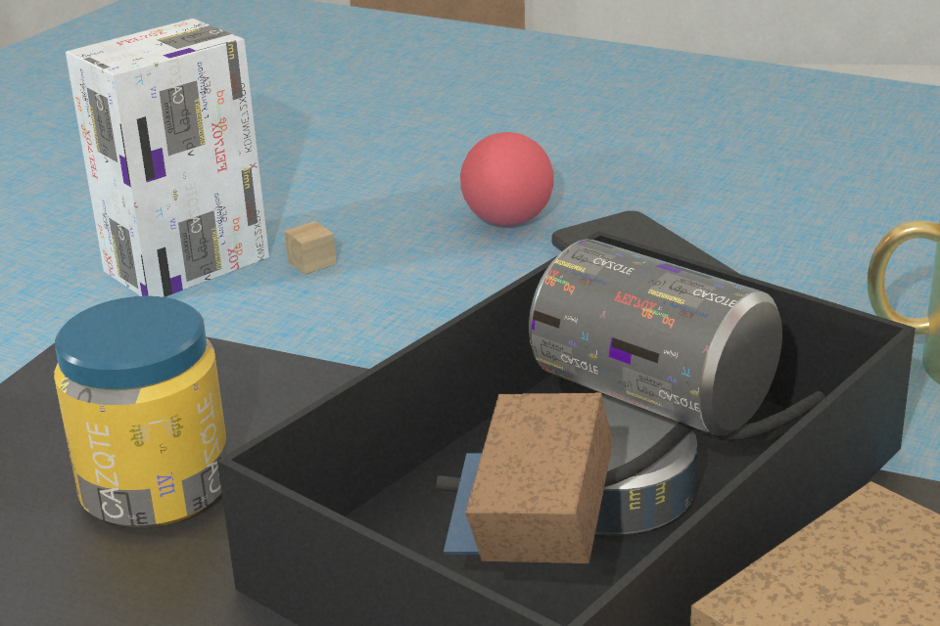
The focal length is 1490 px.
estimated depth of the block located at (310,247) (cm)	100.6
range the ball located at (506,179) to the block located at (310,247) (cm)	14.2
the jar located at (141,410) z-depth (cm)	72.7
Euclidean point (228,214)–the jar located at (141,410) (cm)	29.7
